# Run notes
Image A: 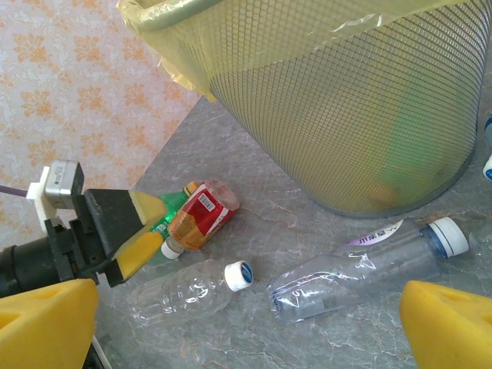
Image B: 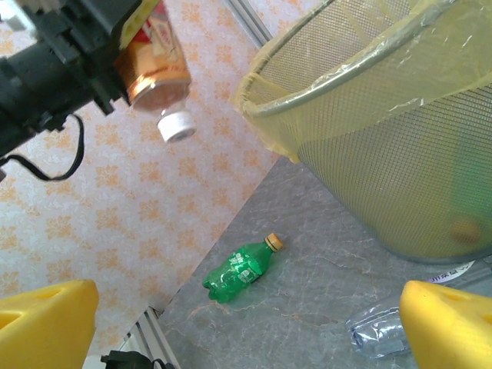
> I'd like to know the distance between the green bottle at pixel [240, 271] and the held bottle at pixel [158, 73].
37.5 cm.
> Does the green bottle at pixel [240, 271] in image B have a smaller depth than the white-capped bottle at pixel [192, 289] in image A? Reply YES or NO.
NO.
